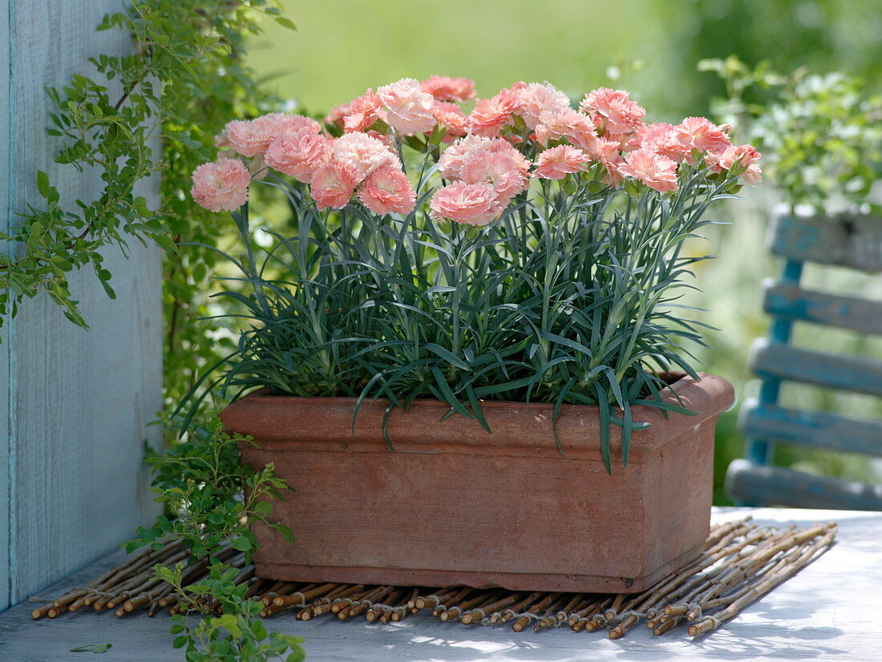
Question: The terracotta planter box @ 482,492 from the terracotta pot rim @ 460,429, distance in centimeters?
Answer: 5.8

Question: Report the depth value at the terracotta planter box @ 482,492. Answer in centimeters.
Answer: 118.2

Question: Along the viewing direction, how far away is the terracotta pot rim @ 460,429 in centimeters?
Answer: 116.6

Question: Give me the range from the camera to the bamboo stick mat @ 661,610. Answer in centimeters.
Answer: 115.8

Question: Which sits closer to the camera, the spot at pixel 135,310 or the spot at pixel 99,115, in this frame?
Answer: spot at pixel 99,115

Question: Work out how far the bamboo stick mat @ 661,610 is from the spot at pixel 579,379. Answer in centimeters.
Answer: 20.0

